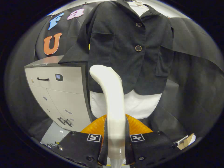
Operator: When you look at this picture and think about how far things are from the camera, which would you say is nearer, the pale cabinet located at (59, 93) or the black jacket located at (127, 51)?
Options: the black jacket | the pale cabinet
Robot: the black jacket
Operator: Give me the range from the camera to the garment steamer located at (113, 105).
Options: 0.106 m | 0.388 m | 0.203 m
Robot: 0.106 m
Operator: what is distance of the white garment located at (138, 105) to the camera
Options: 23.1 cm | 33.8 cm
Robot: 33.8 cm
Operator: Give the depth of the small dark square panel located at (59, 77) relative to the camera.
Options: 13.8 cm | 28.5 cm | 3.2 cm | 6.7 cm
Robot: 28.5 cm
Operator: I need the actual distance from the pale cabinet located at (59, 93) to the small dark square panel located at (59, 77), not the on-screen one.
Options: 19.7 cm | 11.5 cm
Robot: 11.5 cm
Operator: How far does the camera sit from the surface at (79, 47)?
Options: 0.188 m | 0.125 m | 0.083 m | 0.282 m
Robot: 0.282 m
